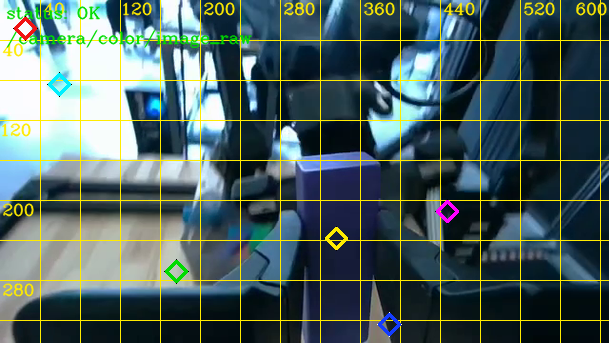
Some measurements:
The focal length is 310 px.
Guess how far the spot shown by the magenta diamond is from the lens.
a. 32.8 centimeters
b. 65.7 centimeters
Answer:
b
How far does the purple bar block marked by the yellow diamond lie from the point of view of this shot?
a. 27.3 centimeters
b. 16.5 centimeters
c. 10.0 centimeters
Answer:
c
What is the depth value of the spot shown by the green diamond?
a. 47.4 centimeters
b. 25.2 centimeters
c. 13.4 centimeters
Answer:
a
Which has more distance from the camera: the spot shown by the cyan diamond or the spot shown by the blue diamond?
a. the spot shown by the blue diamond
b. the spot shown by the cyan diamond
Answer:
b
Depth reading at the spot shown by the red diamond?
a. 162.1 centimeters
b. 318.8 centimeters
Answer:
b
